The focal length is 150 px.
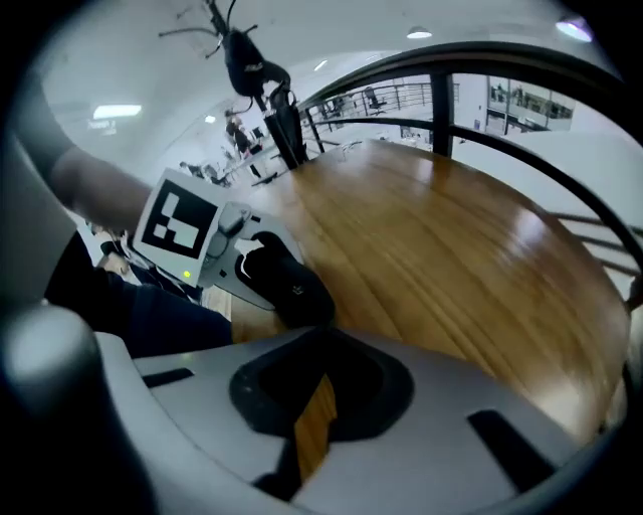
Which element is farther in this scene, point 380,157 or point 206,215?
point 380,157

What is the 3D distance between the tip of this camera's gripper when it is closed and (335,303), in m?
0.089

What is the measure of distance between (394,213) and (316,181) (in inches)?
10.95

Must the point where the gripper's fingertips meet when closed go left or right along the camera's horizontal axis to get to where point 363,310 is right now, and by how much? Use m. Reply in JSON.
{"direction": "right", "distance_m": 0.052}

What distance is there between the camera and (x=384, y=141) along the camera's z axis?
0.483 meters

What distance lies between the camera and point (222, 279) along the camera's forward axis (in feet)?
0.511

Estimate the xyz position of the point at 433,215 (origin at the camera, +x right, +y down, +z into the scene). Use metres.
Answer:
(0.177, -0.060, 0.216)

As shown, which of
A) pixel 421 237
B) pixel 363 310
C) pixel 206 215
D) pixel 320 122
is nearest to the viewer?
pixel 206 215

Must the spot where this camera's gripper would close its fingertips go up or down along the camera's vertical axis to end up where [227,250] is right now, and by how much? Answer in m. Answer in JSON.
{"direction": "up", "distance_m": 0.055}

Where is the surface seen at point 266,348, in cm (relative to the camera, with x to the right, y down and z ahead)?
(-3.3, 5.4, 7.4)

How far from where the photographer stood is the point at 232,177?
3744 millimetres

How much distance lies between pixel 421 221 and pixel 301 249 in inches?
8.26

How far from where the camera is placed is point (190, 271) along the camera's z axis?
0.359ft

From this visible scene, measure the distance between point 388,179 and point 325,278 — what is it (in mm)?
270

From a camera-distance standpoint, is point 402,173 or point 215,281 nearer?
point 215,281

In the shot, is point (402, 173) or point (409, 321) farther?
point (402, 173)

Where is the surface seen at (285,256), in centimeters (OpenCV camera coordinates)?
(-5.6, 0.6, 21.1)

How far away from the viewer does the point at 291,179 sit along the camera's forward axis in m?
0.523

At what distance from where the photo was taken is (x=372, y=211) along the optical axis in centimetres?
27.1

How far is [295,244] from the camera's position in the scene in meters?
0.218

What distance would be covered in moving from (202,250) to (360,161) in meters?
0.470

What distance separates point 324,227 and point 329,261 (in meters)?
0.082

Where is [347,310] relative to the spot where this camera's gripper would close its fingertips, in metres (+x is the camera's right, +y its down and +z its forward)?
(0.034, 0.019, 0.075)

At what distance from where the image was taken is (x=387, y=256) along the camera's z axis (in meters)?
0.205

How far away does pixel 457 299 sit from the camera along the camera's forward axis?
13.7 cm

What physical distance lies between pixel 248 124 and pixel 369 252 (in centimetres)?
447.1

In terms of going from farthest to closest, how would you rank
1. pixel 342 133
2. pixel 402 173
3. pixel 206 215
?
pixel 342 133 > pixel 402 173 > pixel 206 215
